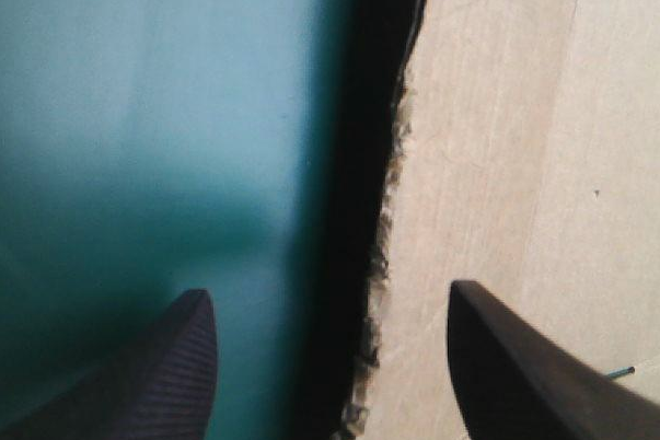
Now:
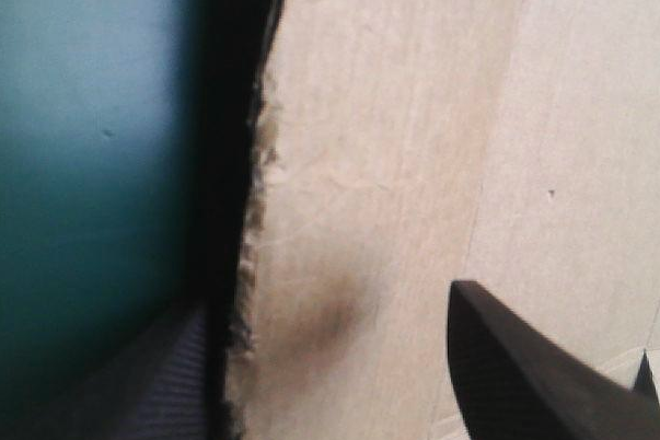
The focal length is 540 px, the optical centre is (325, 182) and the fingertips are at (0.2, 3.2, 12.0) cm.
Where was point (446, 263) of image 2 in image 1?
[515, 242]
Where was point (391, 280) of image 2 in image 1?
[479, 244]
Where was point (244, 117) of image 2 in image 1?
[389, 101]
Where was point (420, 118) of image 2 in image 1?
[501, 114]
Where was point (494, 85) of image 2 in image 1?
[551, 96]
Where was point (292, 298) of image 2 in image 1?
[415, 242]
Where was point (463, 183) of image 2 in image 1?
[529, 173]
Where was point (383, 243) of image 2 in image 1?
[474, 212]
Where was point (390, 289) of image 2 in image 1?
[478, 252]
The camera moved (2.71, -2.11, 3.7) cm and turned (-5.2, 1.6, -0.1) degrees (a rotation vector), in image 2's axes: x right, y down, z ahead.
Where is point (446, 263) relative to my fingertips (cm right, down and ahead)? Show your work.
In image 1: (515, 242)
Lens distortion: small
Corrected for the turn = (515, 242) rotated by (5.2, -1.6, 0.1) degrees = (497, 193)
Shift in y = 193 − 263 = -70 px
Pixels from centre = 193 − 182 = 11 px
Depth = (focal length × move down − pixels from centre × move ahead) / shift = (540 × (-2.11) − 11 × 3.7) / (-70) = (-1139.4 − 40.7) / (-70) = -1180.1 / (-70) = 16.9 cm
Right of the camera = (x − centre x) × depth / focal length = (446 − 325) × 16.9 / 540 = 3.8 cm
Down from the camera = (y − centre y) × depth / focal length = (263 − 182) × 16.9 / 540 = 2.5 cm
Offset = (right, down, depth) − fingertips = (3.8, 2.5, 16.9) − (0.2, 3.2, 12.0) = (3.6, -0.7, 4.9) cm
Between the fingers? no
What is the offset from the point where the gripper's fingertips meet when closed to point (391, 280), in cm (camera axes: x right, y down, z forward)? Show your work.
In image 1: (479, 244)
Lens distortion: small
Corrected for the turn = (479, 244) rotated by (5.2, -1.6, 0.1) degrees = (462, 195)
Shift in y = 195 − 280 = -85 px
Pixels from centre = 195 − 182 = 13 px
Depth = (focal length × move down − pixels from centre × move ahead) / shift = (540 × (-2.11) − 13 × 3.7) / (-85) = (-1139.4 − 48.1) / (-85) = -1187.5 / (-85) = 14.0 cm
Right of the camera = (x − centre x) × depth / focal length = (391 − 325) × 14.0 / 540 = 1.7 cm
Down from the camera = (y − centre y) × depth / focal length = (280 − 182) × 14.0 / 540 = 2.5 cm
Offset = (right, down, depth) − fingertips = (1.7, 2.5, 14.0) − (0.2, 3.2, 12.0) = (1.5, -0.7, 2.0) cm
Between the fingers? no
